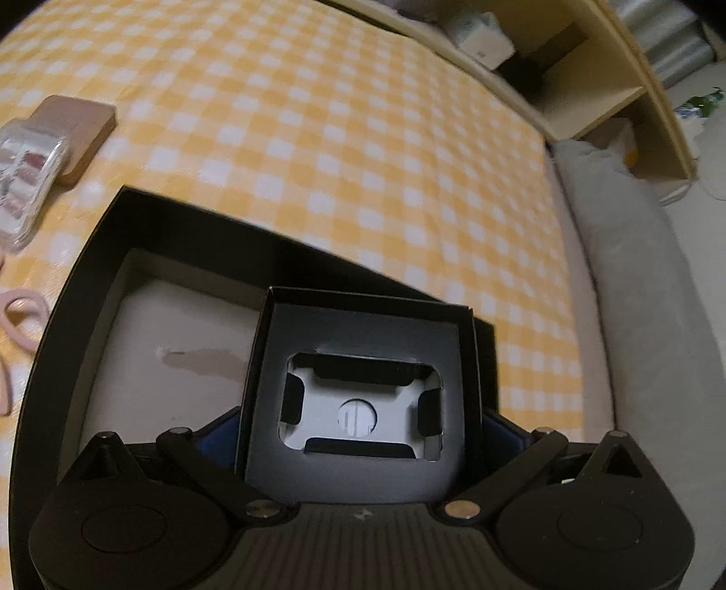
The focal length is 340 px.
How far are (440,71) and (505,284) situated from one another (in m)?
0.329

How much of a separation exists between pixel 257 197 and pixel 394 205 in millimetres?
109

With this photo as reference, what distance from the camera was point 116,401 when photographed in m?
0.130

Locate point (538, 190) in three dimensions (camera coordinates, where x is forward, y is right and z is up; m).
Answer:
(0.418, 0.260, 0.206)

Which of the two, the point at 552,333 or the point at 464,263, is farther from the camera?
the point at 552,333

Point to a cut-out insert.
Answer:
(359, 363)

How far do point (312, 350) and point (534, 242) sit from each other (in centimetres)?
34.9

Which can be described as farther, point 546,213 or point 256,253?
point 546,213

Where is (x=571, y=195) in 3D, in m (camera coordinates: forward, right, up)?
(0.463, 0.358, 0.231)

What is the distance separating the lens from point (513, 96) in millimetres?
465

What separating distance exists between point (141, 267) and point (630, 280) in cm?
56.6

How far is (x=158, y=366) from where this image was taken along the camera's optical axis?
146mm

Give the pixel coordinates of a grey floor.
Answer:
(149, 326)

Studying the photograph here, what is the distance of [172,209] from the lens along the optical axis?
114 millimetres

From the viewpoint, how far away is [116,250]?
0.376ft

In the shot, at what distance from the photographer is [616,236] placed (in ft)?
1.318

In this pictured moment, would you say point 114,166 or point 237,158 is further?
point 237,158

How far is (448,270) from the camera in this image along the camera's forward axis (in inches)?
10.47

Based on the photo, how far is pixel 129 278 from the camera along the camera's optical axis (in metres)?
0.143

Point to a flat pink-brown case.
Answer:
(81, 126)
